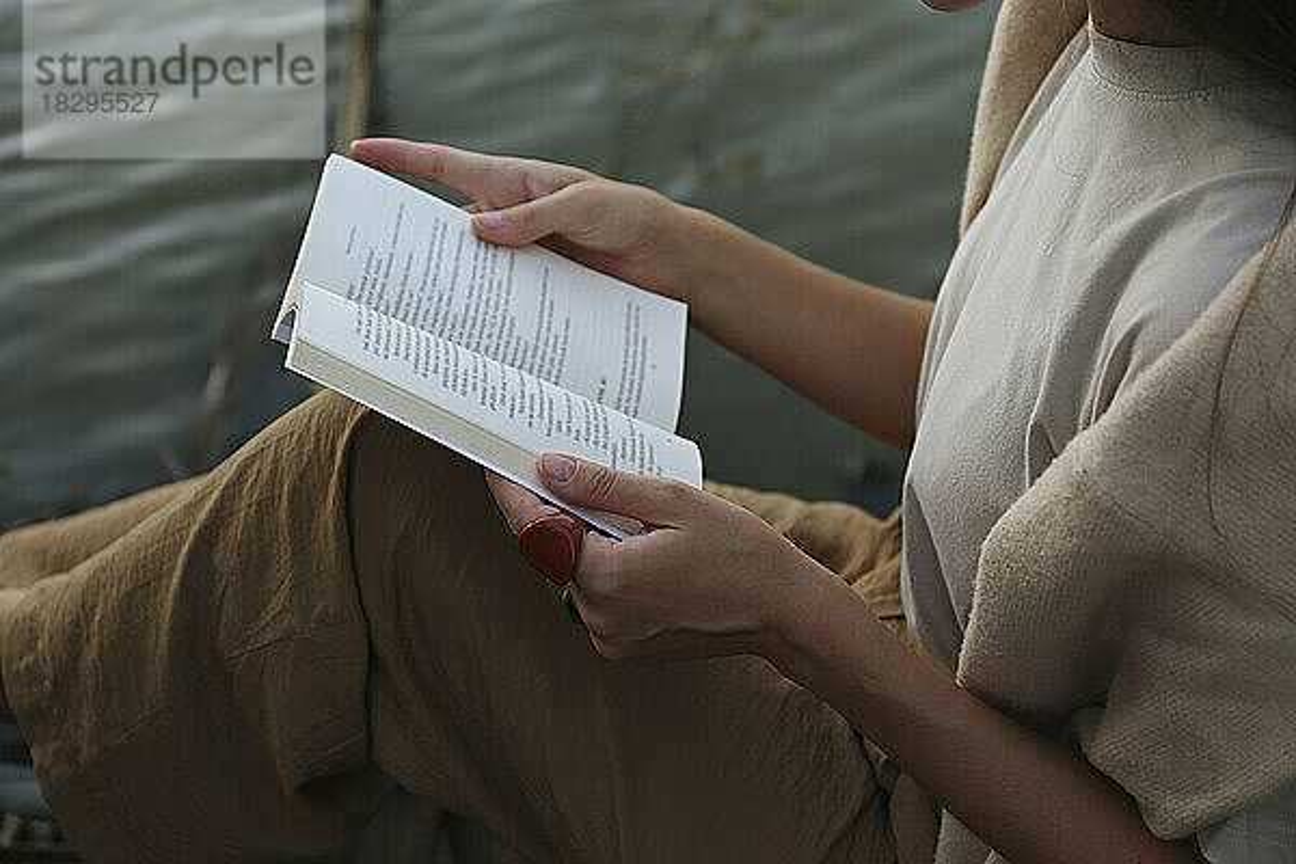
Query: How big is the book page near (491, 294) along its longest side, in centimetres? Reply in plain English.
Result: It's 18.3 cm long.
